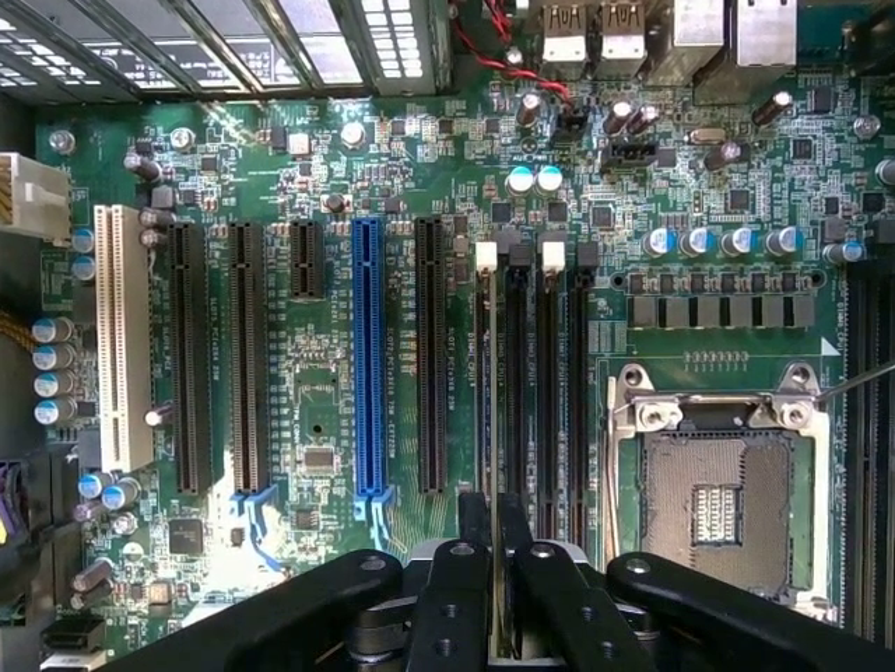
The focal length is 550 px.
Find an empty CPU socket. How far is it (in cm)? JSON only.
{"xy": [712, 497], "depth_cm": 18.4}
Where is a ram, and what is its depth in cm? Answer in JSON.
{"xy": [490, 419], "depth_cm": 18.4}
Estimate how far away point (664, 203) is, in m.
0.183
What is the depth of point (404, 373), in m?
0.188
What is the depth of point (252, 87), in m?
0.179
